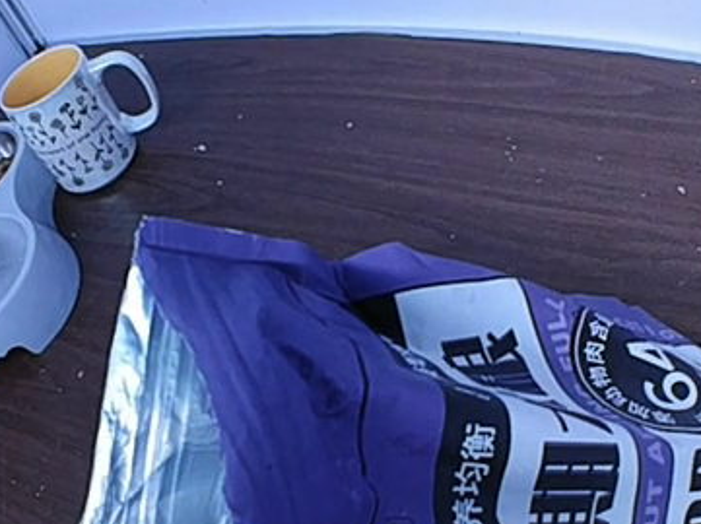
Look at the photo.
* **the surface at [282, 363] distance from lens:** 14 cm.
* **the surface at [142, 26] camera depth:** 76 cm.
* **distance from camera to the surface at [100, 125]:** 55 cm.
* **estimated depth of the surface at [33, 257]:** 48 cm.
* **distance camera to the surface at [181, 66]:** 69 cm.
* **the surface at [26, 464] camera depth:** 43 cm.
